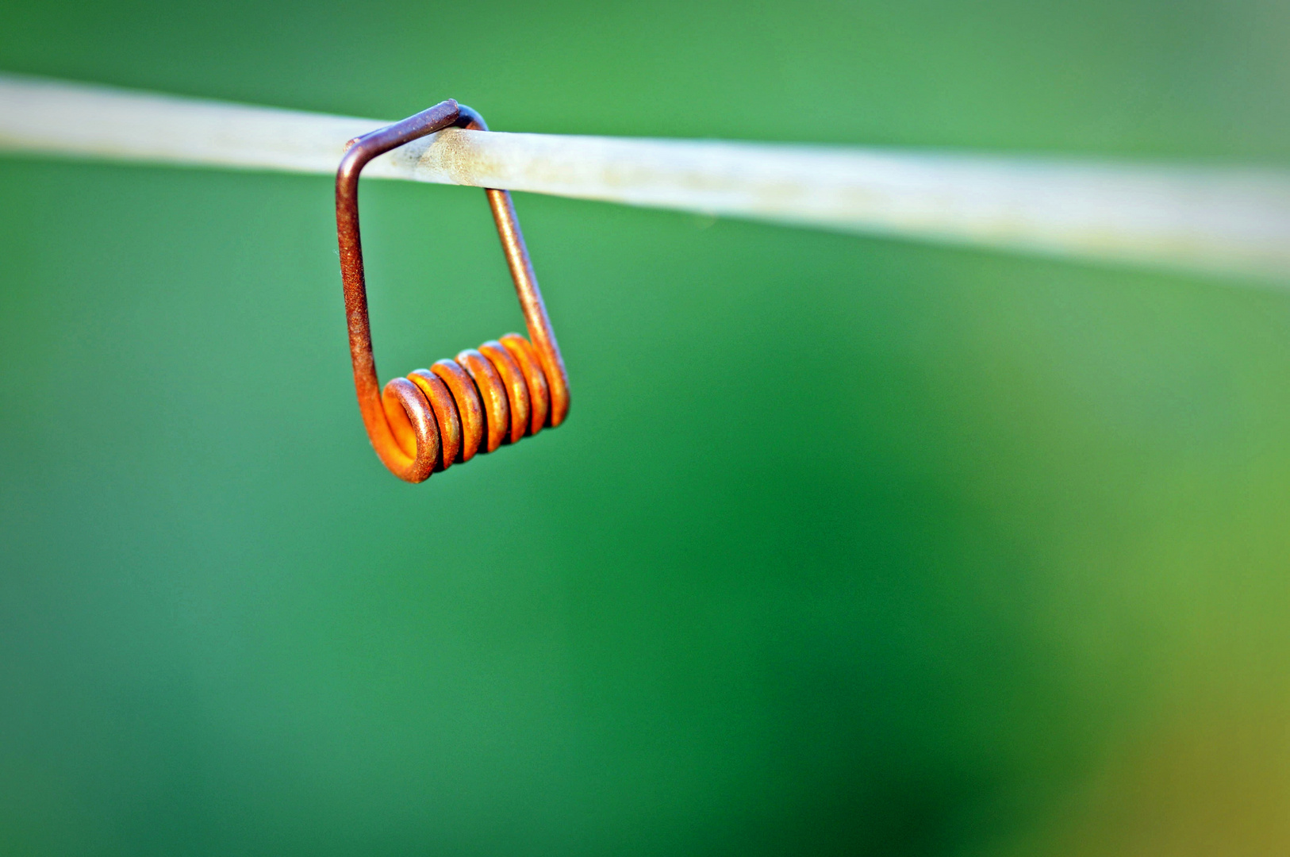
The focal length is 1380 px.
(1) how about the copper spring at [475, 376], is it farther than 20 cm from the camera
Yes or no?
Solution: No.
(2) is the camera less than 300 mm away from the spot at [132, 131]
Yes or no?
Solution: Yes.
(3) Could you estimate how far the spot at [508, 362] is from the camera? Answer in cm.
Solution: 9.5 cm.
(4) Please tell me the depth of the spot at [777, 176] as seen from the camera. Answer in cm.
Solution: 6.9 cm.
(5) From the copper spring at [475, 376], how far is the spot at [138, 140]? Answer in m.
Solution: 0.043 m.
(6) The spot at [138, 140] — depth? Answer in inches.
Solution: 4.6 in.
